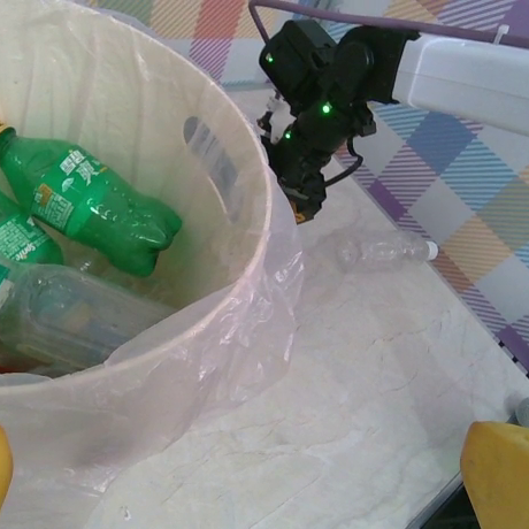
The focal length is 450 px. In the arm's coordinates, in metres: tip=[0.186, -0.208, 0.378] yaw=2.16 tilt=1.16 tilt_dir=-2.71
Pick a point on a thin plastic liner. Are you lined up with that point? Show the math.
Thin plastic liner: pixel (60, 69)
Spot straight below the gripper: below the image
Error right in the image ≈ -0.093 m
Error up in the image ≈ 0.280 m
Image right, in the arm's axes = (cos(yaw), sin(yaw)) = (cos(2.16), sin(2.16)) = (-0.556, 0.831)
Image up, in the arm's axes = (-sin(yaw), cos(yaw)) = (-0.831, -0.556)
Move = error right * image right + error up * image up = -0.093 * (-0.556, 0.831) + 0.280 * (-0.831, -0.556) = (-0.181, -0.233) m
Goal = tip + move = (0.186, -0.208) + (-0.181, -0.233) = (0.005, -0.441) m
Distance to move = sqrt((-0.181)^2 + (-0.233)^2) = 0.295 m
Lined up (within 0.02 m)? 0.295 >= 0.02, so no
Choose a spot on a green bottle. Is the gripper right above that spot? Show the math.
Green bottle: pixel (60, 183)
Spot straight below the gripper: below the image
Error right in the image ≈ -0.075 m
Error up in the image ≈ 0.212 m
Image right, in the arm's axes = (cos(yaw), sin(yaw)) = (cos(2.16), sin(2.16)) = (-0.556, 0.831)
Image up, in the arm's axes = (-sin(yaw), cos(yaw)) = (-0.831, -0.556)
Move = error right * image right + error up * image up = -0.075 * (-0.556, 0.831) + 0.212 * (-0.831, -0.556) = (-0.134, -0.180) m
Goal = tip + move = (0.186, -0.208) + (-0.134, -0.180) = (0.052, -0.388) m
Distance to move = sqrt((-0.134)^2 + (-0.180)^2) = 0.224 m
Lined up (within 0.02 m)? 0.224 >= 0.02, so no
